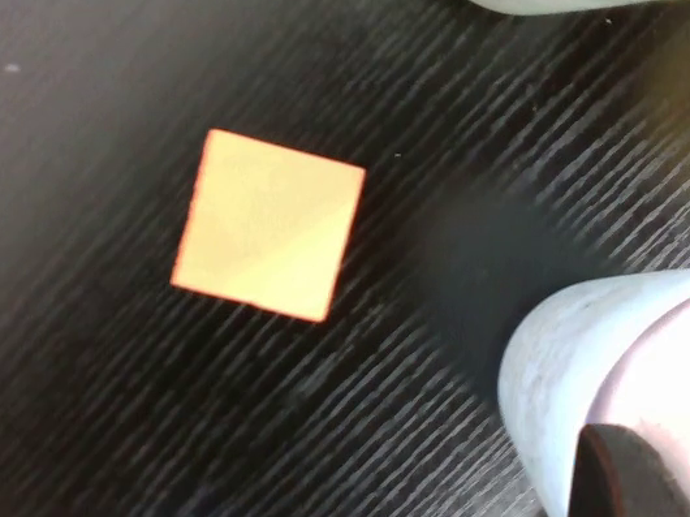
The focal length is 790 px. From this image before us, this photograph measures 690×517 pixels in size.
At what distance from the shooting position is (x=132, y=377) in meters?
0.23

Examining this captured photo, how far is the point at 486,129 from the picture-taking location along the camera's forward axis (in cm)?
23.6

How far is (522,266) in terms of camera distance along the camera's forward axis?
0.24 meters

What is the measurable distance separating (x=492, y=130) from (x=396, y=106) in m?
0.03

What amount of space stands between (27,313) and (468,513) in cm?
14.5

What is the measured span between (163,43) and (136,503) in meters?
0.14

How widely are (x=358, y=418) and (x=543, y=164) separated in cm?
9.4

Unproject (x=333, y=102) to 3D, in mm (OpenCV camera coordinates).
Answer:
(-3, -46, 233)

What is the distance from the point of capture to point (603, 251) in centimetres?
23.9

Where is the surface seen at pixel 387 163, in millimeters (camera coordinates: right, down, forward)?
(13, -28, 235)

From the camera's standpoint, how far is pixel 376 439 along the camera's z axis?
0.335ft

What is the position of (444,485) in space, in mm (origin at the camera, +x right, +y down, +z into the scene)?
(31, 70, 242)

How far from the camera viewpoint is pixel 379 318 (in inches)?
9.37

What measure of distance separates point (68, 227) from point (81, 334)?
0.03m

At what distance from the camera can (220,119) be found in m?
0.23

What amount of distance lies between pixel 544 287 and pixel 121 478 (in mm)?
139

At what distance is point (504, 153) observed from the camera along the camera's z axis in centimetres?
23.6

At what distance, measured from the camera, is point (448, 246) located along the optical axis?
0.780 feet
